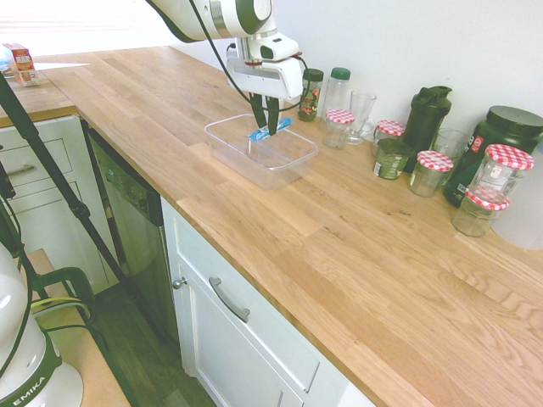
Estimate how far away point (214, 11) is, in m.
0.531
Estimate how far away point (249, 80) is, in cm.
71.7
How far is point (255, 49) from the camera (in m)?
0.634
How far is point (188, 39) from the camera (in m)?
0.597
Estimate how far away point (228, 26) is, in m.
0.544
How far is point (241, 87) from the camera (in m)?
0.749
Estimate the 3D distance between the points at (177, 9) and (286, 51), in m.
0.201
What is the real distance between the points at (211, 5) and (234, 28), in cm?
4.7
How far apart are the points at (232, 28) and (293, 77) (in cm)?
15.1
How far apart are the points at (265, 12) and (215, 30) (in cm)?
9.1
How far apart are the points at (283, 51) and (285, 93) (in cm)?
7.9
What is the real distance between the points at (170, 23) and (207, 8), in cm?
7.7
